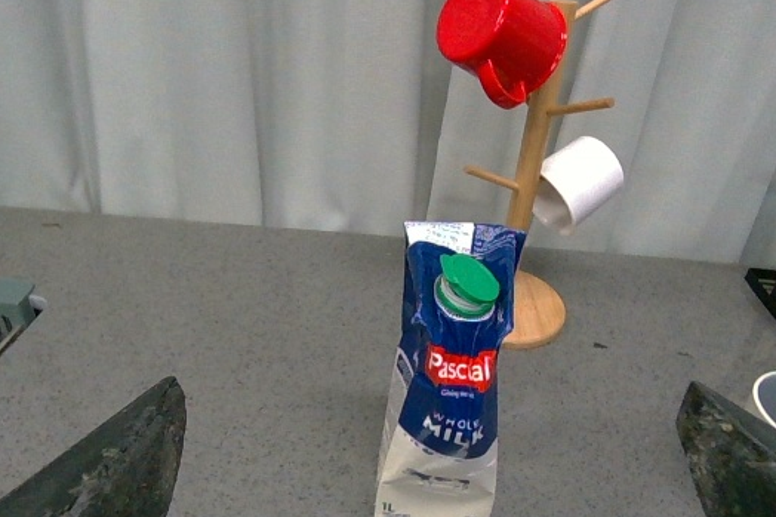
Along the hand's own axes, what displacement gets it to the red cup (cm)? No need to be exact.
right by 8 cm, up by 2 cm and forward by 36 cm
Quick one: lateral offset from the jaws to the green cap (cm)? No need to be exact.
right by 4 cm
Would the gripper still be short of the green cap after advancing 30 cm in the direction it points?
no
